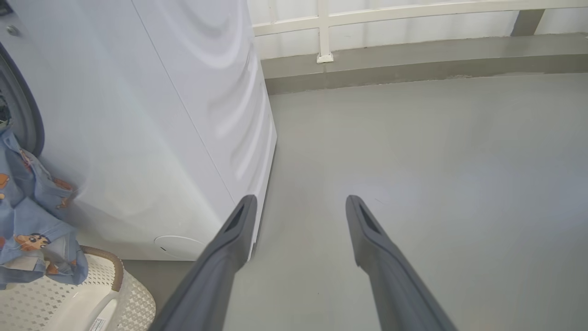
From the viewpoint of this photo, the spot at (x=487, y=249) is 0.40 m away.
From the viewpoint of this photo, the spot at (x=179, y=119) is 0.25 m away.
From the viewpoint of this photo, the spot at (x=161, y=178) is 0.27 m away.
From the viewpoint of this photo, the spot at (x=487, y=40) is 0.92 m away.
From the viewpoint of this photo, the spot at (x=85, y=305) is 0.43 m away.
